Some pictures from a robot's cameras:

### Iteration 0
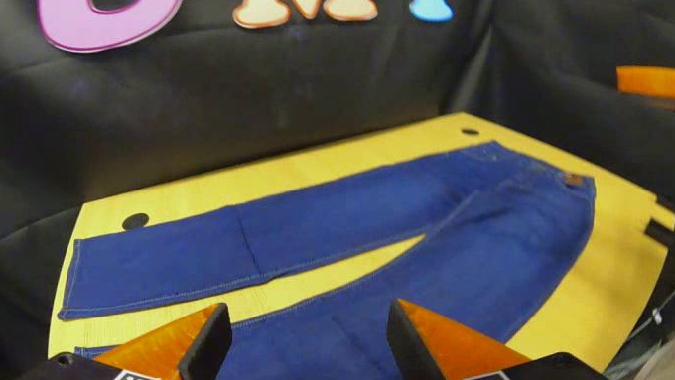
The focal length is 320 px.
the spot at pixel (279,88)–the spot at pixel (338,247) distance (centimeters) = 35

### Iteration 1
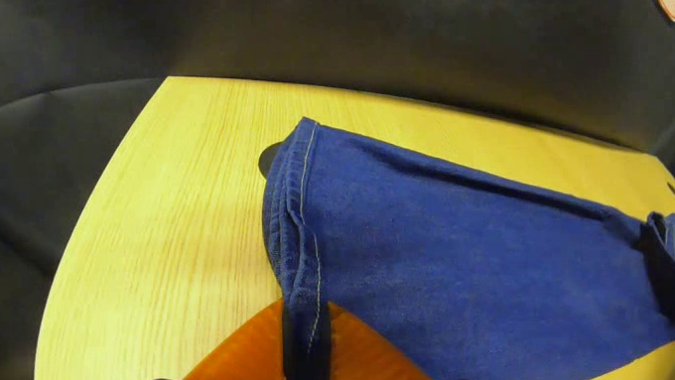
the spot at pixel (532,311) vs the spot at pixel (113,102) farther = spot at pixel (113,102)
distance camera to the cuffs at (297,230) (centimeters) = 19
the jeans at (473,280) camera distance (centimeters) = 19
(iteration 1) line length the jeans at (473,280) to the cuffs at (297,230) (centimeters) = 12
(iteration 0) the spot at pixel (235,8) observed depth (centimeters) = 44
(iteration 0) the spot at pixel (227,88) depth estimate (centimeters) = 51
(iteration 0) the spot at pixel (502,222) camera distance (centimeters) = 43
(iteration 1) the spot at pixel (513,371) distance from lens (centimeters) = 14
